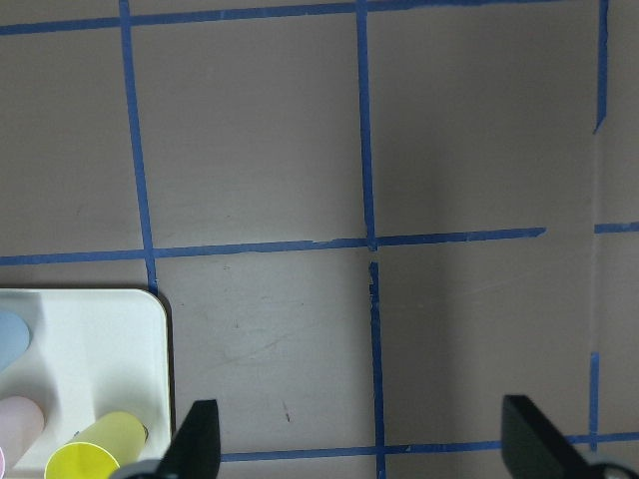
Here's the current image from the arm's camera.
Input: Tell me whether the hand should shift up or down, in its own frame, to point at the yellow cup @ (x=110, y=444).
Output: down
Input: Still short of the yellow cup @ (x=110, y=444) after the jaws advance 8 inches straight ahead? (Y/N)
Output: Y
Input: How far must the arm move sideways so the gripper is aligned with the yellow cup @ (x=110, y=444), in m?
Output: 0.222 meters to the left
